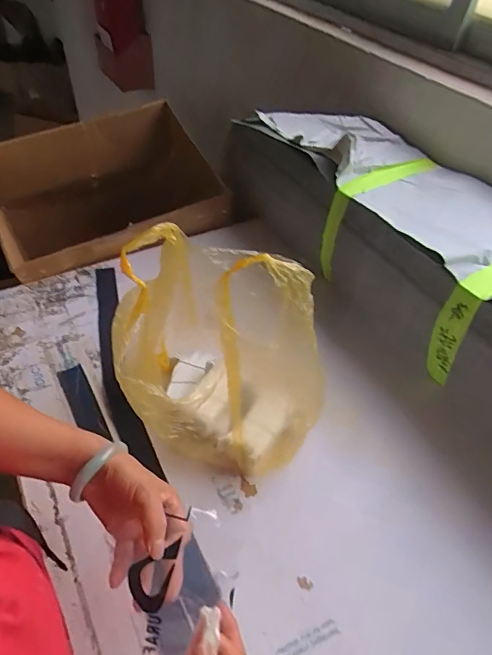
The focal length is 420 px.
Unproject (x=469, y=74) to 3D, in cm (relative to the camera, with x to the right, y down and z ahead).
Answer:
(43.4, -49.3, 82.1)

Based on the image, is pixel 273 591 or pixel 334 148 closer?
pixel 273 591

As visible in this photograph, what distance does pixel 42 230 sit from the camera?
1.09 meters

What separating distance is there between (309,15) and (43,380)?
1031 millimetres

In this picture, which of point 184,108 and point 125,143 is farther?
point 184,108

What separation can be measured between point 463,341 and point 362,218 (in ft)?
0.85

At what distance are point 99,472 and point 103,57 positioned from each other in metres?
1.87

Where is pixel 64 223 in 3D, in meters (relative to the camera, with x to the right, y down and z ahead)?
(-0.471, -0.270, 1.095)

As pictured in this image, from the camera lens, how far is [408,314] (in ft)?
2.24

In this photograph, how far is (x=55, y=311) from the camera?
30.27 inches

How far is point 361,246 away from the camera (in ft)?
2.37

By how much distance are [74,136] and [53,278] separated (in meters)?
0.44

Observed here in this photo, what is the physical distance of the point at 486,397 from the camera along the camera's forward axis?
596mm

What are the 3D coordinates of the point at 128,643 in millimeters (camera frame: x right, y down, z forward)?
(-128, 343, 458)

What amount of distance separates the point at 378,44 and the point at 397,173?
34.2 cm

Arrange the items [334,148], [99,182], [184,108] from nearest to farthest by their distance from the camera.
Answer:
[334,148] → [99,182] → [184,108]

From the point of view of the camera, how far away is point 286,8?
1.10 meters

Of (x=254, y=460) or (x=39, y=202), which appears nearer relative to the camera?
(x=254, y=460)

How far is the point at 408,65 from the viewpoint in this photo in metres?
0.87

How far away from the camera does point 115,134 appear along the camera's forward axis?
1023mm

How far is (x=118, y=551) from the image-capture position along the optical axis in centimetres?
41.9

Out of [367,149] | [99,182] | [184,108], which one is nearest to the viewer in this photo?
[367,149]

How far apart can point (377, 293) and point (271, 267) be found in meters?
0.34
